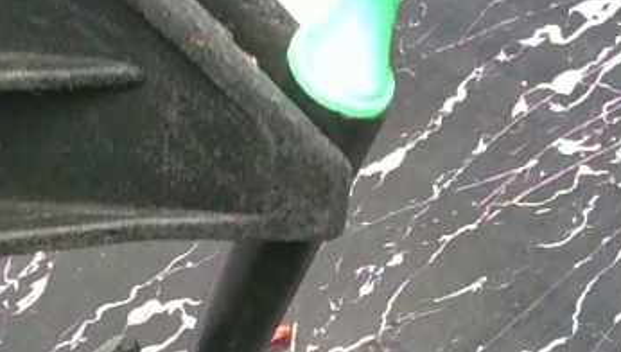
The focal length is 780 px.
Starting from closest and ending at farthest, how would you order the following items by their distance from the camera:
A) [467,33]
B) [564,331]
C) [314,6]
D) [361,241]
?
1. [564,331]
2. [361,241]
3. [314,6]
4. [467,33]

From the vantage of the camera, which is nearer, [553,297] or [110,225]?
[110,225]

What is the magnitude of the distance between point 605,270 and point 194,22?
1.021 ft

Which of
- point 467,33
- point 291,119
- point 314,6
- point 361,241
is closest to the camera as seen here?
point 291,119

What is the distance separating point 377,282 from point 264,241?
283 millimetres

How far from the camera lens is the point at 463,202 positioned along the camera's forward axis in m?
0.416

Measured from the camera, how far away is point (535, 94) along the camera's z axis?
1.473 ft

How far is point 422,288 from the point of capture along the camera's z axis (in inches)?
15.30

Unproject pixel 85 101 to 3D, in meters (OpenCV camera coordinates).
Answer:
(-0.029, -0.009, 0.101)

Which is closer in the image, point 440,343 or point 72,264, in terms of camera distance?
point 440,343

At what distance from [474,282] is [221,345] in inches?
10.42

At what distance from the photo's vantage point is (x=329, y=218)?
11.1cm

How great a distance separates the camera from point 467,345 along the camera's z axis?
1.181 ft

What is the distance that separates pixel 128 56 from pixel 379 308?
0.307m

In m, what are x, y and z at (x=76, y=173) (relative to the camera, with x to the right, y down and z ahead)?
(-0.032, 0.000, 0.106)

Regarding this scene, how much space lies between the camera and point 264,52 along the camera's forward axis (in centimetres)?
12.4

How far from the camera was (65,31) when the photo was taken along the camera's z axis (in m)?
0.097

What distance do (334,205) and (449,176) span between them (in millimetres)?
327

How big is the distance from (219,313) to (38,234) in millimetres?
39

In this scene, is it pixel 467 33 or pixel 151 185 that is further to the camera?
pixel 467 33

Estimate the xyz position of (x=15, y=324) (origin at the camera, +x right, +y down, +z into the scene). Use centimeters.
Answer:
(-18.2, 9.1, 46.6)

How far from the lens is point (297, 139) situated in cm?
10.5

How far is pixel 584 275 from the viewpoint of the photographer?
364 millimetres
